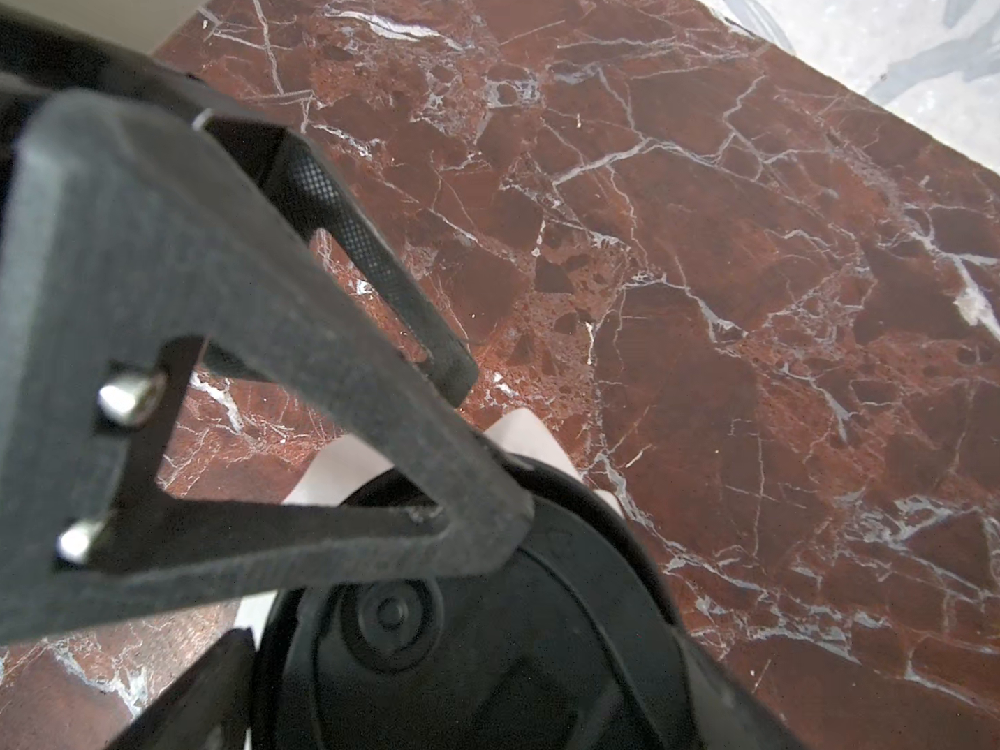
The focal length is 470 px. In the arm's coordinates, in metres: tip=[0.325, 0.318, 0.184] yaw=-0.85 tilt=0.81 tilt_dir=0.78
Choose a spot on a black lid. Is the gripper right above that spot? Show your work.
Black lid: pixel (505, 681)
Going straight down, the gripper lands at: (454, 649)
Error right in the image: about 0.009 m
Error up in the image: about -0.003 m
Image right, in the arm's axes = (cos(yaw), sin(yaw)) = (cos(-0.85), sin(-0.85)) = (0.660, -0.751)
Image up, in the arm's axes = (-sin(yaw), cos(yaw)) = (0.751, 0.660)
Move = error right * image right + error up * image up = 0.009 * (0.660, -0.751) + (-0.003) * (0.751, 0.660) = (0.004, -0.009) m
Target = tip + move = (0.325, 0.318) + (0.004, -0.009) = (0.329, 0.309) m
Distance to move = sqrt(0.004^2 + (-0.009)^2) = 0.010 m
Lined up (within 0.02 m)? 0.010 < 0.02, so yes
